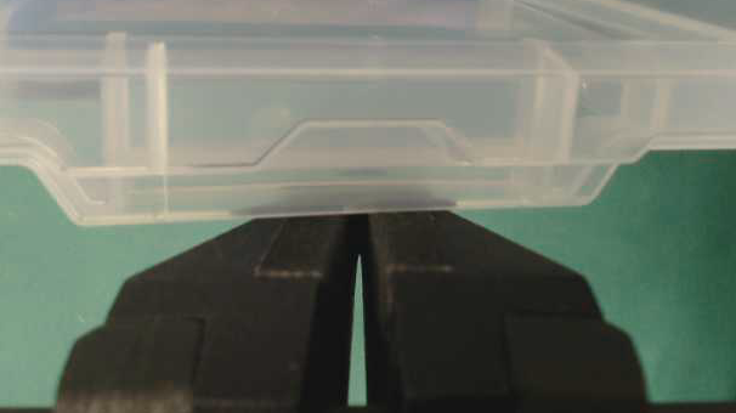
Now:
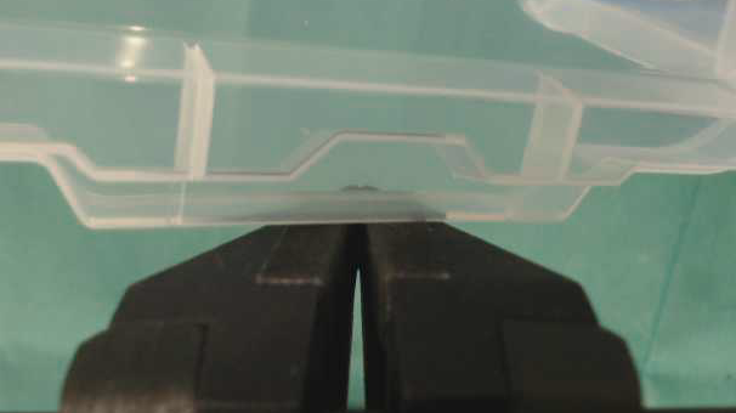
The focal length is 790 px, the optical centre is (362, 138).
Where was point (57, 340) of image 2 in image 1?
out of view
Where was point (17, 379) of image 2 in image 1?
out of view
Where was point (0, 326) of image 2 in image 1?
out of view
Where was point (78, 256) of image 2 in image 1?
out of view
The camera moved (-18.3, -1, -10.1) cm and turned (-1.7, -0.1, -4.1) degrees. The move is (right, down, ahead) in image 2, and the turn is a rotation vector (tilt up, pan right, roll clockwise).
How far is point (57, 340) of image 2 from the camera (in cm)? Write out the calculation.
In image 1: out of view, so can't triangulate
Depth ≈ 36.2 cm
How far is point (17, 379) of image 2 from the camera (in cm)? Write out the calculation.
In image 1: out of view, so can't triangulate
Depth ≈ 36.3 cm
